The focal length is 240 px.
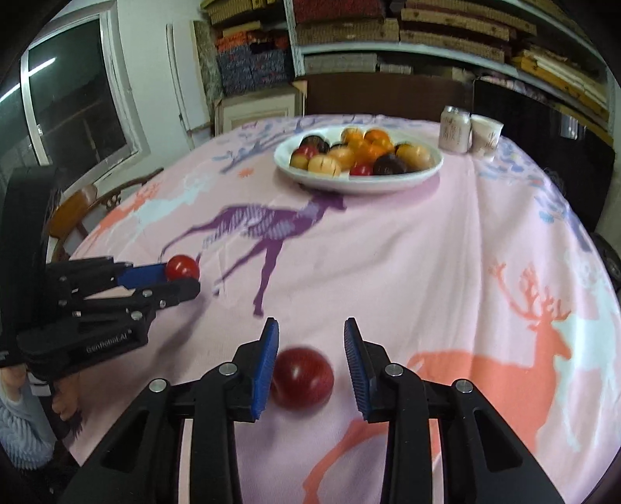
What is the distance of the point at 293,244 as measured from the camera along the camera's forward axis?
233 millimetres

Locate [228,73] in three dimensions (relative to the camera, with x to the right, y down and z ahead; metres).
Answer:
(-0.563, -1.288, 1.150)

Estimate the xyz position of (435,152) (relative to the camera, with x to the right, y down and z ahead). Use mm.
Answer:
(189, -173, 303)

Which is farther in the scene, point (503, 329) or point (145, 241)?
point (145, 241)

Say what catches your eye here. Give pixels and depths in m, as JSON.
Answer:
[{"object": "pink deer tablecloth", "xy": [427, 252], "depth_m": 0.205}, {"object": "small red fruit", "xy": [181, 266], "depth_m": 0.168}, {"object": "dark red fruit", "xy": [303, 378], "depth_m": 0.101}]

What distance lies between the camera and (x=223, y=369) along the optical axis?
74mm

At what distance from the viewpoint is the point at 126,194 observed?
88.1 centimetres

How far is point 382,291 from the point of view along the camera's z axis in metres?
0.182

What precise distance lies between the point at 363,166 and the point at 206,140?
1.528 meters

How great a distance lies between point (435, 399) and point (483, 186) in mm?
344

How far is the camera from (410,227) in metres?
0.233

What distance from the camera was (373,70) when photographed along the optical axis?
2.923 ft

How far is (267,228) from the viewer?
257 millimetres

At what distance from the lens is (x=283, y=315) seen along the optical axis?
17.9cm

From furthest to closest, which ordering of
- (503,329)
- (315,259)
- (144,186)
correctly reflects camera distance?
(144,186) > (315,259) > (503,329)

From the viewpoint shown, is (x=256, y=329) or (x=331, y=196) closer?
(x=256, y=329)

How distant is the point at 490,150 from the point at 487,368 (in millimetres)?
435

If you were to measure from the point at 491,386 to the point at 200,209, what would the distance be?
37.9 cm
